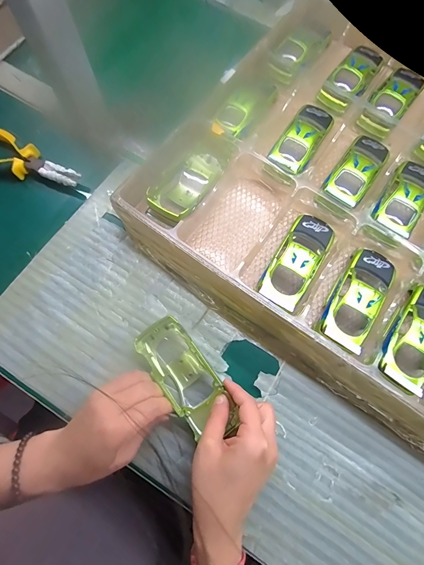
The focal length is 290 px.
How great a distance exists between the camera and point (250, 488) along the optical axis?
242 millimetres

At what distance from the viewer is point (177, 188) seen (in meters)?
0.37

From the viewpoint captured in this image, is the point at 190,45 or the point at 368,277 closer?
the point at 368,277

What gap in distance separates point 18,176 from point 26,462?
0.33 m

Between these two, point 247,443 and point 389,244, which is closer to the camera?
point 247,443

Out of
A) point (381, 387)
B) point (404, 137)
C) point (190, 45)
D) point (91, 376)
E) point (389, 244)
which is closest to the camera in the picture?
point (381, 387)

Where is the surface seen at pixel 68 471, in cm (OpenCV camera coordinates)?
(-12.3, 16.2, 24.9)

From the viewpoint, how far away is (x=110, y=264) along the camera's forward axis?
0.35 metres

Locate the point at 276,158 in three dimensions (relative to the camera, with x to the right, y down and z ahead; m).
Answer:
(0.082, -0.157, 0.367)

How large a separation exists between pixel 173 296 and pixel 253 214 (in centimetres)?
14.5

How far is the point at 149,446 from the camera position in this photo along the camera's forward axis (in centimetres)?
30.1

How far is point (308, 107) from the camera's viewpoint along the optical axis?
399mm

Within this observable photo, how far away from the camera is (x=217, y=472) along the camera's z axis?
238mm

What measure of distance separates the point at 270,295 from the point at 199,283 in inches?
3.28

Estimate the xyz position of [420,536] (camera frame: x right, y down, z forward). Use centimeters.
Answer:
(20.6, 25.0, 28.7)

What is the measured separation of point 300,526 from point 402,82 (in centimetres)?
56.5

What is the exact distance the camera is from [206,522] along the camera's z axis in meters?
0.24

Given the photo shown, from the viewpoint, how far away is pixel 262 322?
1.095ft

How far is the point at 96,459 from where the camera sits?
243mm

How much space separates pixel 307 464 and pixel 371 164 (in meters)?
0.35

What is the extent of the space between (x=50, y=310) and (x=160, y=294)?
0.13 m

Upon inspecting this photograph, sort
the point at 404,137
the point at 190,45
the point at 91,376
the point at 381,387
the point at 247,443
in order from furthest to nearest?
1. the point at 190,45
2. the point at 404,137
3. the point at 91,376
4. the point at 381,387
5. the point at 247,443

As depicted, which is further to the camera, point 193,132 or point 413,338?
point 193,132
